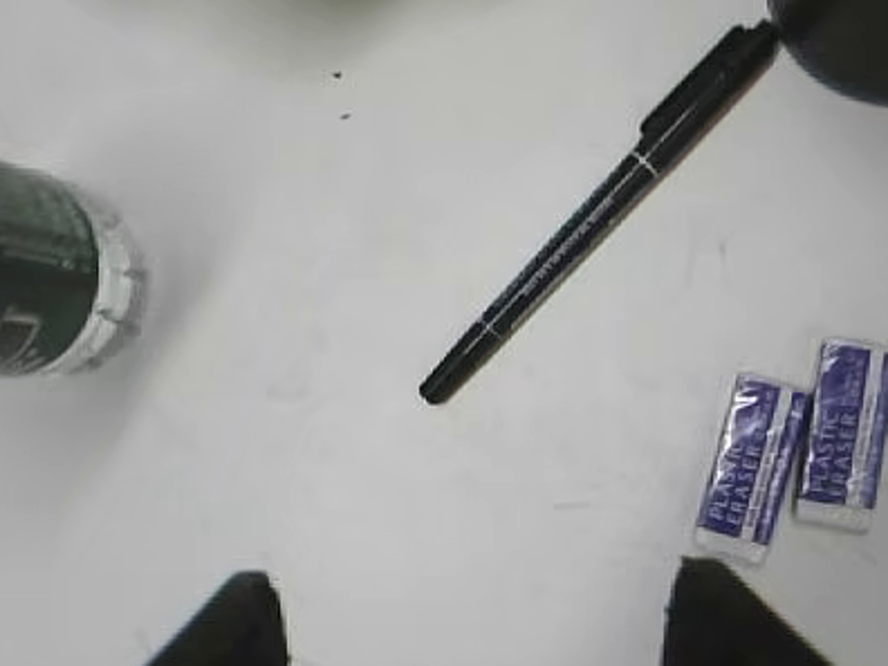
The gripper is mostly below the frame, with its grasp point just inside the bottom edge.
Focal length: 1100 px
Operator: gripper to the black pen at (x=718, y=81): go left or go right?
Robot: right
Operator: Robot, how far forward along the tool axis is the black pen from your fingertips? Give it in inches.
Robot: 8.7
